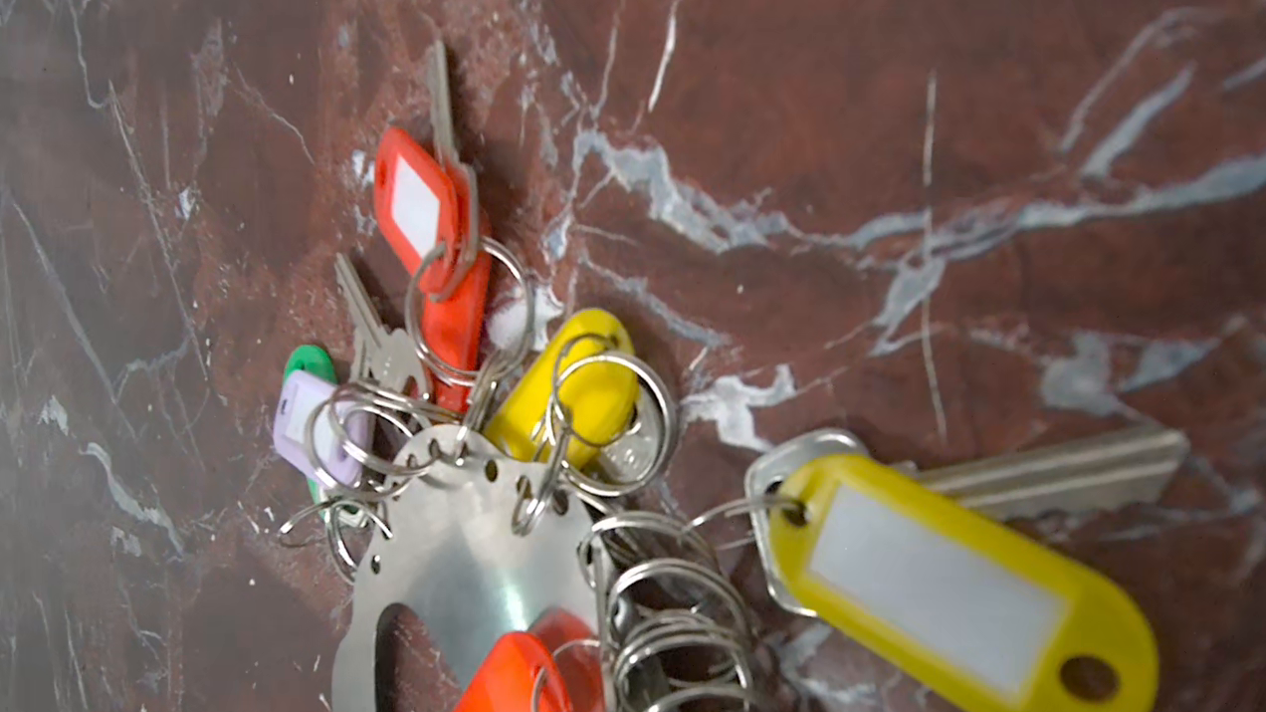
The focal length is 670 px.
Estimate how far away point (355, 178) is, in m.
0.17
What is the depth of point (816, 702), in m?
0.10
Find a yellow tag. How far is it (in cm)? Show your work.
Position in the image: (1009, 628)
Edge pixels: (923, 683), (1002, 526)
Apparent span = √((1002 − 923)² + (683 − 526)²) = 176 px
Actual span ≈ 2.2 cm
Distance = focal length × actual span / apparent span = 670 × 2.2 / 176 = 8.4 cm
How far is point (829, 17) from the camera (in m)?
0.10
